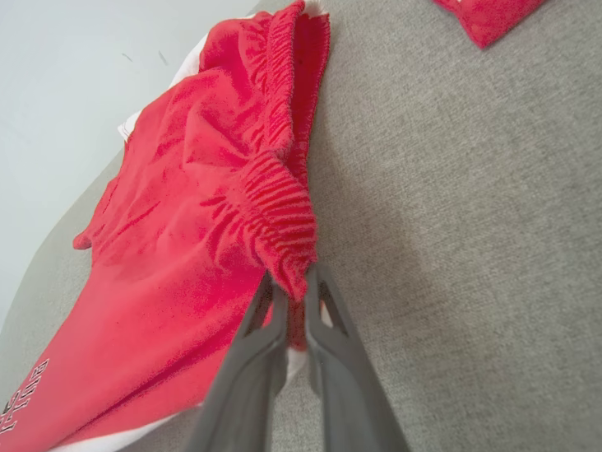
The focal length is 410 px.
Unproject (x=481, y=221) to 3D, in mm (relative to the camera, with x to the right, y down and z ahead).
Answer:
(61, -2, 137)

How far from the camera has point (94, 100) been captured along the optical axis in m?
0.592

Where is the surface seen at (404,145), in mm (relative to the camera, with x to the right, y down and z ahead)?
(45, -35, 179)

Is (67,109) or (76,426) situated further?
(67,109)

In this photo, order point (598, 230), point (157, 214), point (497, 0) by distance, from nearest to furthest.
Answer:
point (598, 230) < point (497, 0) < point (157, 214)

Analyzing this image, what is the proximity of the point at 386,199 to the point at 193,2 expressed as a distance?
45.5 cm

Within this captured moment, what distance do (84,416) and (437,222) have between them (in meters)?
0.190

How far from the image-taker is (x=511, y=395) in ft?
0.357

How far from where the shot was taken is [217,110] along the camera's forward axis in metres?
0.247

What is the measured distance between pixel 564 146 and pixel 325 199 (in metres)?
0.104

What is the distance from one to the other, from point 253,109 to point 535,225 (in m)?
0.156

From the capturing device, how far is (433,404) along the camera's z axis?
4.88 inches

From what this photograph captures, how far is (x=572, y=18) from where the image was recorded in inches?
5.55

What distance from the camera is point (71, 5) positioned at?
0.508 metres

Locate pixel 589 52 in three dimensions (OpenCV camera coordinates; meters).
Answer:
(0.094, -0.057, 0.132)

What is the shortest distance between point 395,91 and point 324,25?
0.073 m

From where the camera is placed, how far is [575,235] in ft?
0.370

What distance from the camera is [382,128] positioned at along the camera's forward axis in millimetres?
193

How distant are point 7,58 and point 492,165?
0.635m

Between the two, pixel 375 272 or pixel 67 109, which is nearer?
pixel 375 272

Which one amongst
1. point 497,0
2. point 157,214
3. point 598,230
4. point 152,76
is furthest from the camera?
point 152,76

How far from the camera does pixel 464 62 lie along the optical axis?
17.0cm

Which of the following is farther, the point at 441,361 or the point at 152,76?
the point at 152,76
